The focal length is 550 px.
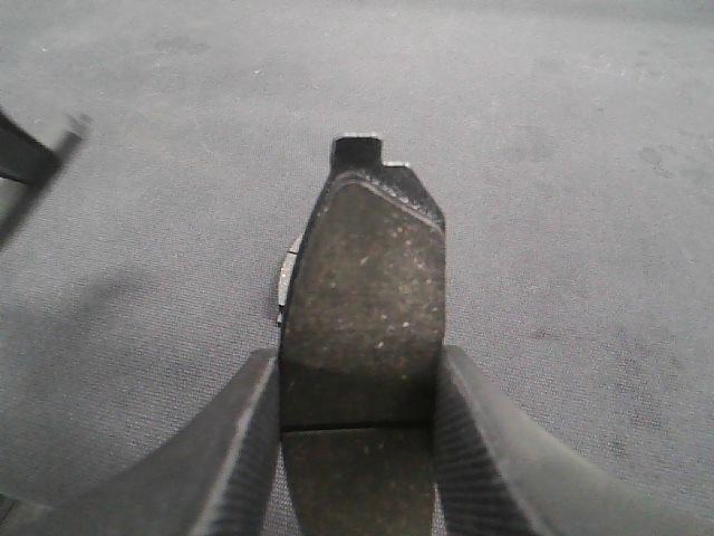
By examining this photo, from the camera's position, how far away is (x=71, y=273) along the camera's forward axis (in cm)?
43.2

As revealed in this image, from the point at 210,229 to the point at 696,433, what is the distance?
14.64 inches

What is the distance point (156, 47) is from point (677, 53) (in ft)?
2.072

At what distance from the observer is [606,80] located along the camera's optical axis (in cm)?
61.9

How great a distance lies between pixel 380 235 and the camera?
11.9cm

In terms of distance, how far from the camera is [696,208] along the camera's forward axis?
0.467 metres

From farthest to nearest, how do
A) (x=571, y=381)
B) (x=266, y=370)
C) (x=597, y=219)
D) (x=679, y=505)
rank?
1. (x=597, y=219)
2. (x=571, y=381)
3. (x=679, y=505)
4. (x=266, y=370)

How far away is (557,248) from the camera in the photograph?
1.437ft

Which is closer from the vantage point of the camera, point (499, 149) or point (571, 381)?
point (571, 381)

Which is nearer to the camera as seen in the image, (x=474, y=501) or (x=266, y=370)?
(x=474, y=501)

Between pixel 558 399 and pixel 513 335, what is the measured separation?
0.169ft

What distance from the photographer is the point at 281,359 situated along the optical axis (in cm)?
12.0

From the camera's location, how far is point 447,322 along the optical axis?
1.283 feet

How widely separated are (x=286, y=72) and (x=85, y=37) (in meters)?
0.286

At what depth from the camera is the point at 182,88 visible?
0.623 meters

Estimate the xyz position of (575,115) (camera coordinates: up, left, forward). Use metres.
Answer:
(0.137, -0.224, 0.571)

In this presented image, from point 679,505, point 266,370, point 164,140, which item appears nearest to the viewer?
point 266,370

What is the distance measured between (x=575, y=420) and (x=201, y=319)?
0.257 metres

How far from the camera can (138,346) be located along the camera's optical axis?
384mm

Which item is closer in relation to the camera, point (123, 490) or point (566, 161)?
point (123, 490)

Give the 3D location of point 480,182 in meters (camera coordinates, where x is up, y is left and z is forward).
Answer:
(0.060, -0.111, 0.497)

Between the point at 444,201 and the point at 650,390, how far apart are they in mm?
213

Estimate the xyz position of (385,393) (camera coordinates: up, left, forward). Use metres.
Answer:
(-0.032, -0.006, 0.123)
